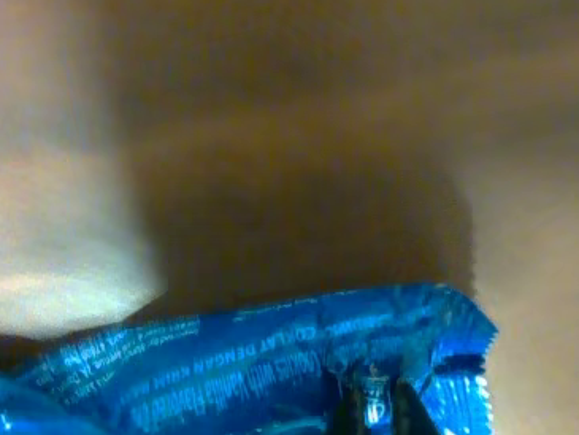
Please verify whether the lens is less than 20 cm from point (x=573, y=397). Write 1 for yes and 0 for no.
1
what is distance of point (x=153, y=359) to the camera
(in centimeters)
10.5 cm
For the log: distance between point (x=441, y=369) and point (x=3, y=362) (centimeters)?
8.8 cm
